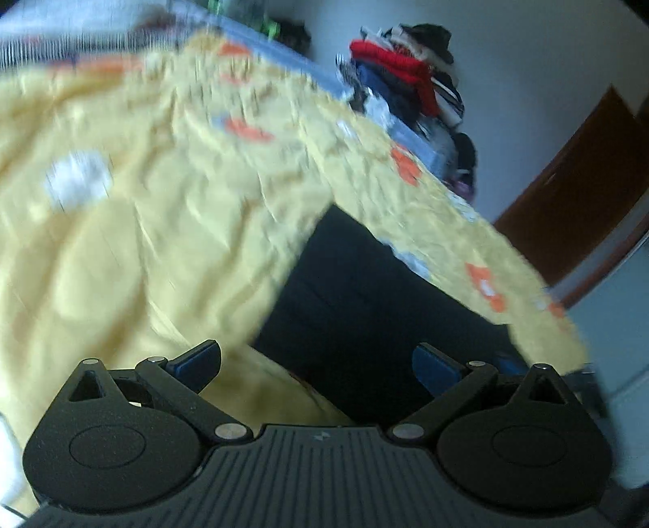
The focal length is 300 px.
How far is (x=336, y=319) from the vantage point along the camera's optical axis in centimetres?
23.1

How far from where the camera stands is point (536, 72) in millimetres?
1501

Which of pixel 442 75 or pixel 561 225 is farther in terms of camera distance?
pixel 561 225

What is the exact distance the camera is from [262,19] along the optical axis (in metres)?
1.494

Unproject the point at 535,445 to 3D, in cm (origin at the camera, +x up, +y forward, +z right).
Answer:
(-3.8, 4.6, 4.7)

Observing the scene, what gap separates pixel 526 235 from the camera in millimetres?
2097

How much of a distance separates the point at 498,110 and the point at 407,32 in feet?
3.040

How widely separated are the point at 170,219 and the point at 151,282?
61 millimetres

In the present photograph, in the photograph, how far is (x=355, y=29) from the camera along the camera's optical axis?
74.38 inches

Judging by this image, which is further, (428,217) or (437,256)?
(428,217)

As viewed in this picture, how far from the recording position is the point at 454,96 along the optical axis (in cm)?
161.1

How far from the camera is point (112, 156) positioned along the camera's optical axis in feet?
0.675

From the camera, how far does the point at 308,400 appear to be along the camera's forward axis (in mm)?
176

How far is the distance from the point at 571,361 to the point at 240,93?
884mm

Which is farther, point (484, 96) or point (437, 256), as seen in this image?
point (484, 96)

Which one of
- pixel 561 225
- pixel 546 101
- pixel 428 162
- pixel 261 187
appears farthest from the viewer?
pixel 561 225

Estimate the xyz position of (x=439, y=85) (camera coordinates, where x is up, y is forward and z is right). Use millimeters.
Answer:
(1220, 1575, 757)

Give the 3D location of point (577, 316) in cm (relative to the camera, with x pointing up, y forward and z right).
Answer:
(-22.8, 118.2, 136.6)

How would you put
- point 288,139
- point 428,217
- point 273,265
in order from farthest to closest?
point 428,217 → point 288,139 → point 273,265

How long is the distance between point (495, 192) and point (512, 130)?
543 mm

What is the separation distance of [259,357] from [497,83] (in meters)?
2.558

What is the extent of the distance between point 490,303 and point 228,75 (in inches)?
23.52

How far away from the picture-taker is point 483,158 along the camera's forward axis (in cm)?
204.1
